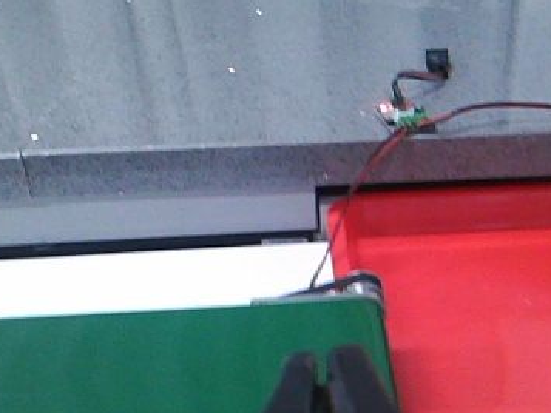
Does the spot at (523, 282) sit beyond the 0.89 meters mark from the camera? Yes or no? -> No.
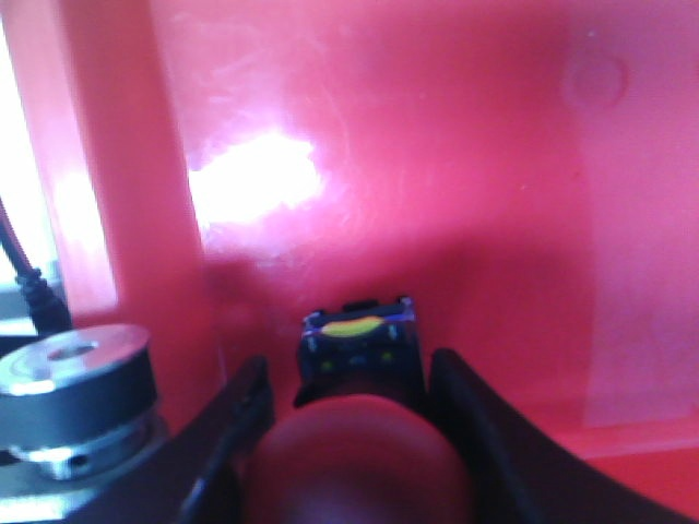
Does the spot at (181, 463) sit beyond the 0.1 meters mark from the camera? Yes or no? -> No.
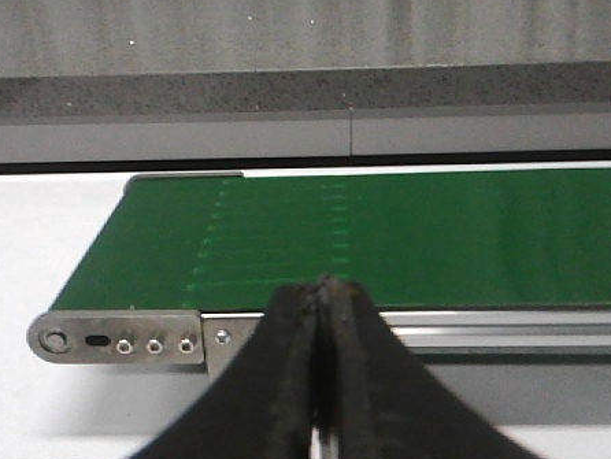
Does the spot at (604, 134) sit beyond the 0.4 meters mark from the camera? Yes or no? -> Yes.
